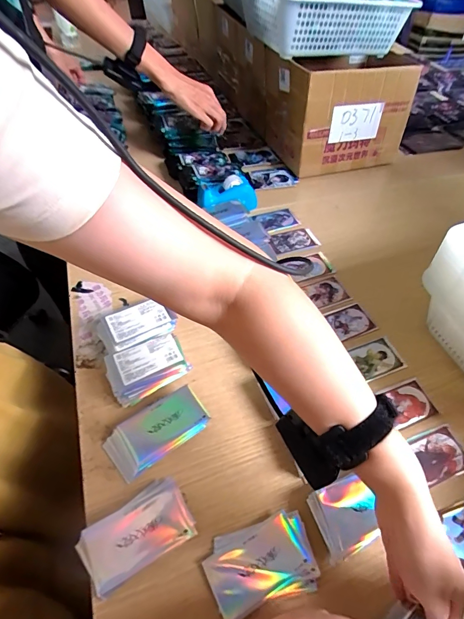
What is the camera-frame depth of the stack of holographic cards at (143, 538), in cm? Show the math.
Edge pixels: (86, 570), (185, 501)
True span across the view ≈ 12.3 cm
Span in pixels = √((185 - 86)² + (570 - 501)²) = 121 px
Focal length ≈ 360 px
Distance = focal length · true span / span in pixels = 360 · 12.3 / 121 = 36.6 cm
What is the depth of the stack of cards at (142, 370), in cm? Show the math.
Edge pixels: (109, 383), (184, 356)
True span across the view ≈ 10.8 cm
Span in pixels = √((184 - 109)² + (383 - 356)²) = 80 px
Distance = focal length · true span / span in pixels = 360 · 10.8 / 80 = 48.6 cm
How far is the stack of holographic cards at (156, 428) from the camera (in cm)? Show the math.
Edge pixels: (111, 462), (198, 400)
True span across the view ≈ 12.9 cm
Span in pixels = √((198 - 111)² + (462 - 400)²) = 107 px
Distance = focal length · true span / span in pixels = 360 · 12.9 / 107 = 43.4 cm
